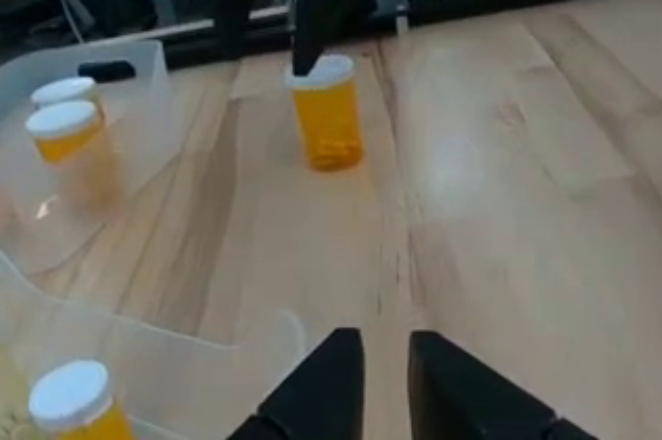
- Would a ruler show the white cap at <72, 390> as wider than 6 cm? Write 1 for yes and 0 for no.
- 0
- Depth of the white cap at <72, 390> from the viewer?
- 8.7 in
